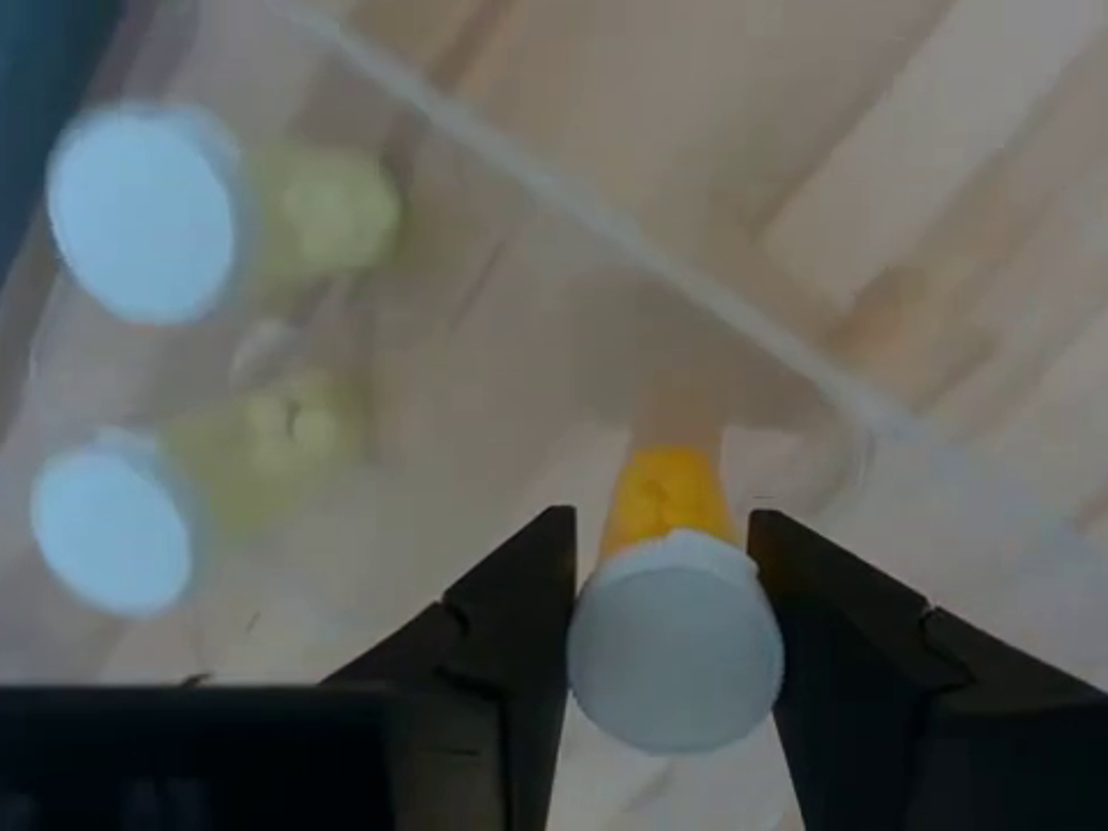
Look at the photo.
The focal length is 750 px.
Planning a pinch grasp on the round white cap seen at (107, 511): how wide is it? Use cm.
About 2.1cm.

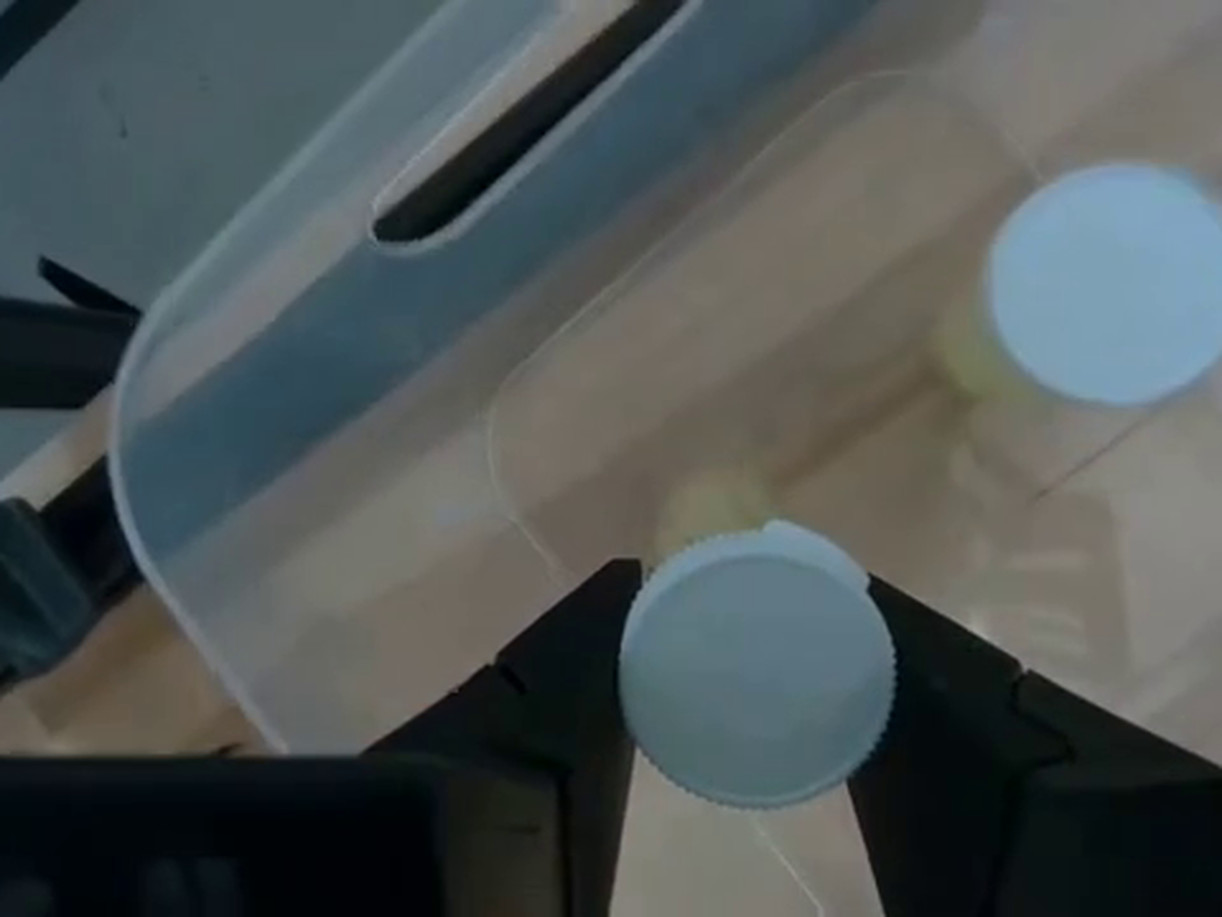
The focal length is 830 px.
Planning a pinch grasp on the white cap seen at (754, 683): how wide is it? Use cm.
About 2.5cm.

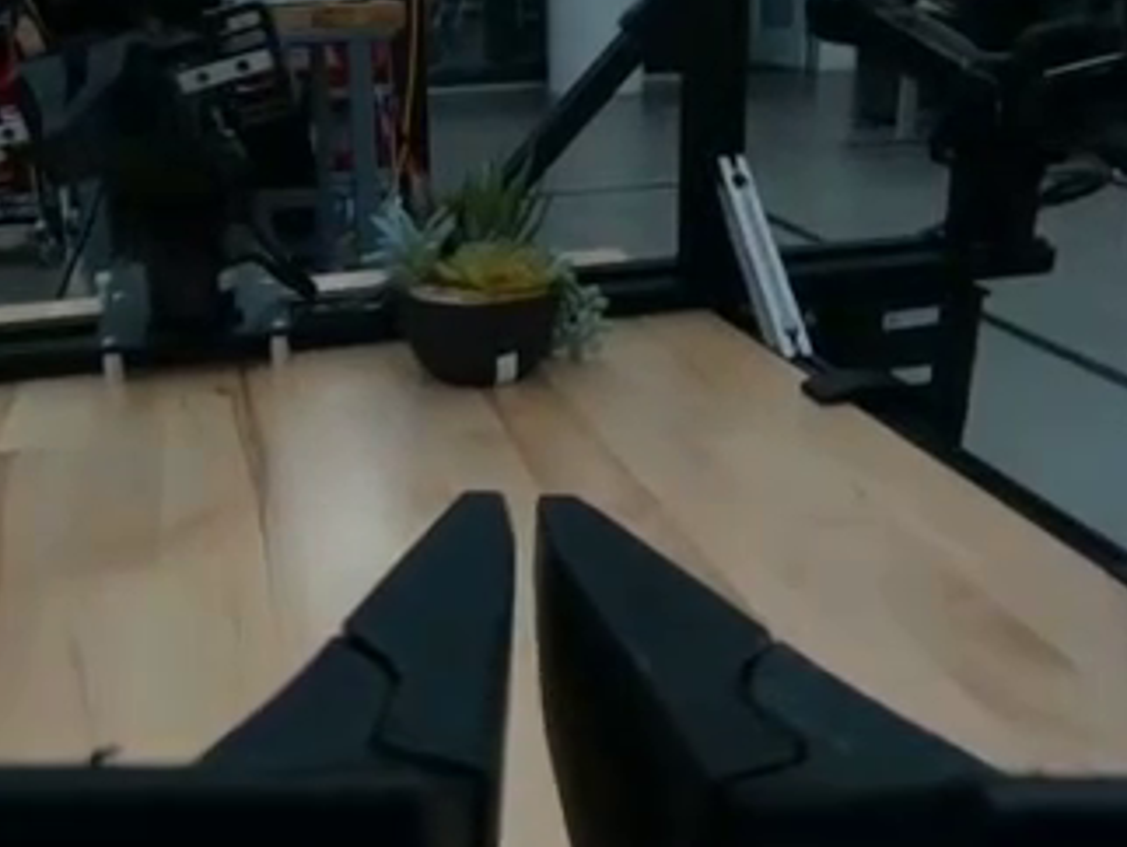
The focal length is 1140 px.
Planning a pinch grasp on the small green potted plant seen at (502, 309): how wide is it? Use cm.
About 10.1cm.

